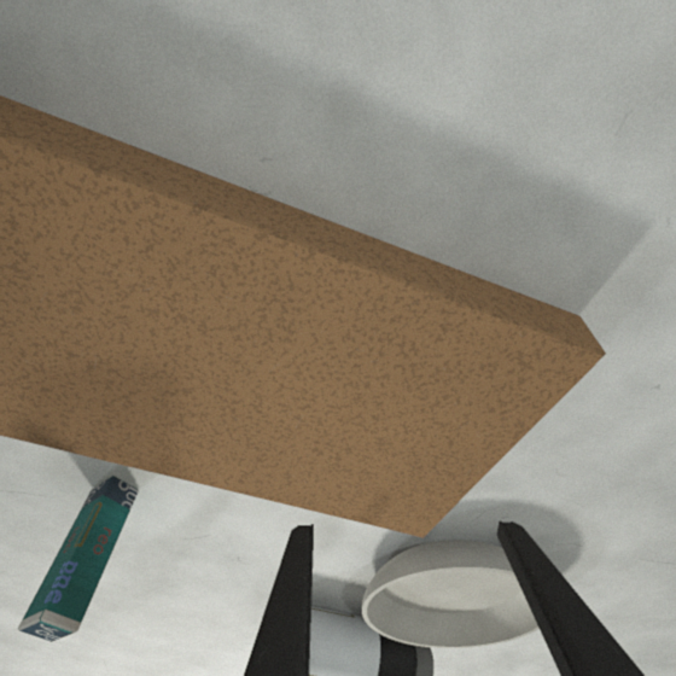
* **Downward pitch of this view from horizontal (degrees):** 52 deg
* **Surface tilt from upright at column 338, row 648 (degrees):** 16 deg
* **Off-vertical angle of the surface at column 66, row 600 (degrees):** 0 deg
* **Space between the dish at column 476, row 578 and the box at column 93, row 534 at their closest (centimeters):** 13.9 centimeters
